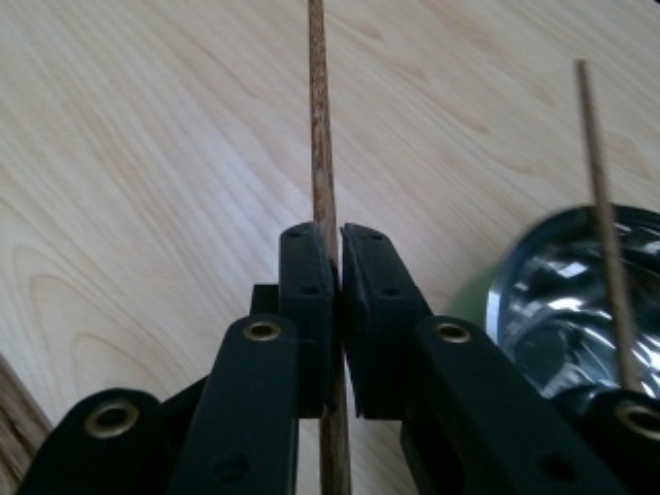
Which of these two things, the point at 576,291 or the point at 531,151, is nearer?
the point at 576,291

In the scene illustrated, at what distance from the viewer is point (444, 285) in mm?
204

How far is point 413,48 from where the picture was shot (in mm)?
274

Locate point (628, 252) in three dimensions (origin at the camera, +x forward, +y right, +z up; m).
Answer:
(0.184, 0.116, -0.002)

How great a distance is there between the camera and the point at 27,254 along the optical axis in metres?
0.164

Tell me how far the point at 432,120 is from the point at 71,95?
0.184 meters

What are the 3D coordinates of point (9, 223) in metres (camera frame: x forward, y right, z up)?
(0.168, -0.128, 0.009)

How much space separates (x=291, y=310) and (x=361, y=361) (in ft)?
0.050

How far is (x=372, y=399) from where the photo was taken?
0.080 m

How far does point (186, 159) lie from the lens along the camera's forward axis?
0.658 ft

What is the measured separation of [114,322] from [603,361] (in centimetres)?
19.1

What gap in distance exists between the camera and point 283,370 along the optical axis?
0.063 m

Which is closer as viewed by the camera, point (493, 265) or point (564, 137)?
point (493, 265)

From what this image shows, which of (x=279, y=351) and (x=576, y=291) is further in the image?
(x=576, y=291)

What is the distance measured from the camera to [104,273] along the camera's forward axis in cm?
16.9

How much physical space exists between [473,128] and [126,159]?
0.597 ft

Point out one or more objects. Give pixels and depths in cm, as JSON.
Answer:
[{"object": "bowl", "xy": [570, 310], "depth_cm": 18.3}]

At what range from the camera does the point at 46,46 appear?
0.211m
